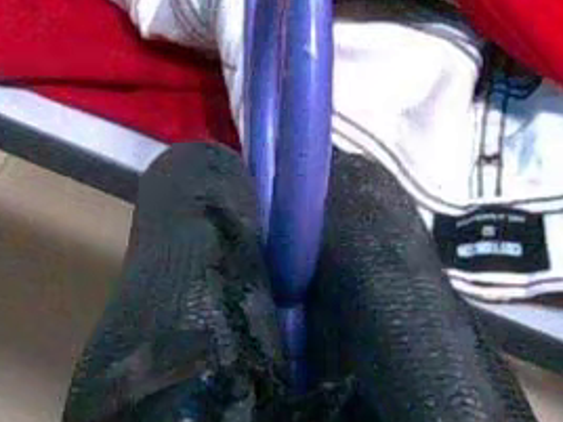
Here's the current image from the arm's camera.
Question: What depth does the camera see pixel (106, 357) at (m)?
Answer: around 0.062 m

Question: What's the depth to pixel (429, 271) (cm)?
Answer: around 7.0 cm

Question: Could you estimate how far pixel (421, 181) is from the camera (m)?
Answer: around 0.266 m

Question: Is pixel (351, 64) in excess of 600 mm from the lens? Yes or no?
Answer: no

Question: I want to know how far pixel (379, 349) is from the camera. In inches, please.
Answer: around 2.5 in

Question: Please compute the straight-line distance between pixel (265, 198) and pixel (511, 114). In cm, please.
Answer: around 22.5 cm

